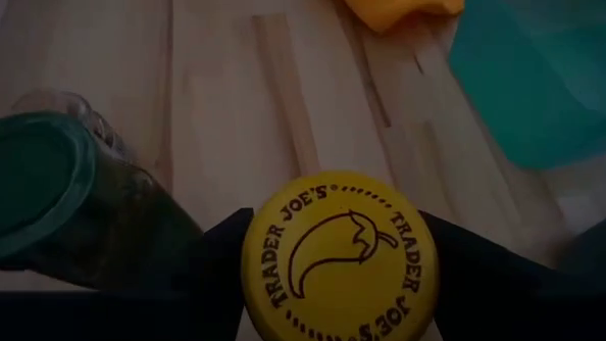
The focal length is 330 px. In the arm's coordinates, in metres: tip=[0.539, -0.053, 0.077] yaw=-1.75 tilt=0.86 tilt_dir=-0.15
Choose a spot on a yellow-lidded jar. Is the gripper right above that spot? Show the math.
Yellow-lidded jar: pixel (340, 257)
Going straight down, the gripper lands at: (336, 221)
Gap right in the image ≈ -0.002 m
Gap up in the image ≈ -0.018 m
Image right, in the arm's axes = (cos(yaw), sin(yaw)) = (cos(-1.75), sin(-1.75)) = (-0.178, -0.984)
Image up, in the arm's axes = (-sin(yaw), cos(yaw)) = (0.984, -0.178)
Move = gap right × image right + gap up × image up = -0.002 × (-0.178, -0.984) + (-0.018) × (0.984, -0.178) = (-0.017, 0.005) m
Target = tip + move = (0.539, -0.053) + (-0.017, 0.005) = (0.522, -0.048) m
Distance to move = √((-0.017)² + 0.005²) = 0.018 m
Lined up (within 0.02 m)? 0.018 < 0.02, so yes
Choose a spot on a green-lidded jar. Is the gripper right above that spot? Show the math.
Green-lidded jar: pixel (27, 184)
Going straight down, the gripper lands at: (336, 221)
Gap right in the image ≈ -0.085 m
Gap up in the image ≈ 0.002 m
Image right, in the arm's axes = (cos(yaw), sin(yaw)) = (cos(-1.75), sin(-1.75)) = (-0.178, -0.984)
Image up, in the arm's axes = (-sin(yaw), cos(yaw)) = (0.984, -0.178)
Move = gap right × image right + gap up × image up = -0.085 × (-0.178, -0.984) + 0.002 × (0.984, -0.178) = (0.017, 0.083) m
Target = tip + move = (0.539, -0.053) + (0.017, 0.083) = (0.556, 0.030) m
Distance to move = √(0.017² + 0.083²) = 0.085 m
Lined up (within 0.02 m)? 0.085 ≥ 0.02, so no
